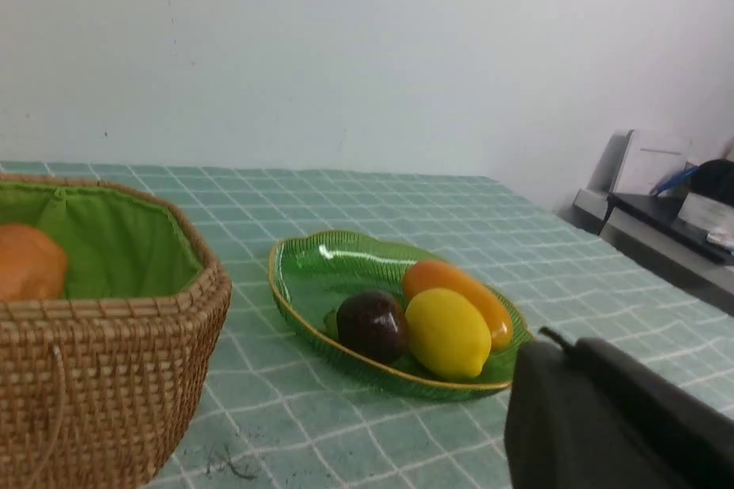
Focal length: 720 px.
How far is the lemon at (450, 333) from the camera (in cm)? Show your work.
True size ≈ 6.2 cm
Edge pixels: (410, 333), (489, 333)
Size in pixels = 489 − 410 = 79 px
Distance = focal length × true size ÷ size in pixels = 720 × 6.2 ÷ 79 = 56.5 cm
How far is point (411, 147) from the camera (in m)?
1.07
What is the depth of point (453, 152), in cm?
112.9
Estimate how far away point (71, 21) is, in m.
0.74
